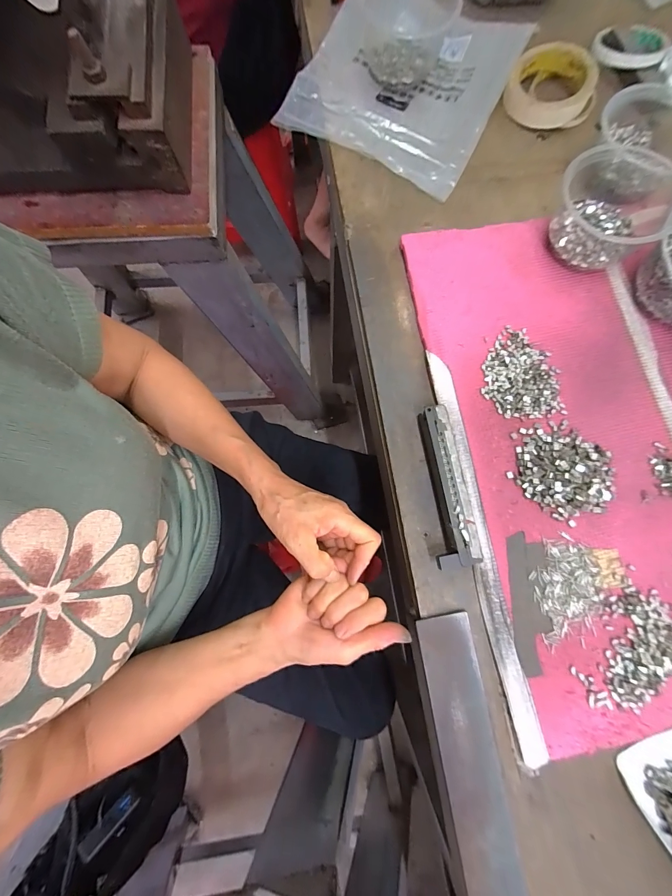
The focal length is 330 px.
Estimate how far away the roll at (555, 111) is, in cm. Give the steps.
Edges: (505, 85), (597, 85)
Physical size: about 11.3 cm
Size in the image = 597 - 505 = 92 px
Distance = focal length * physical size / size in the image = 330 * 11.3 / 92 = 40.5 cm
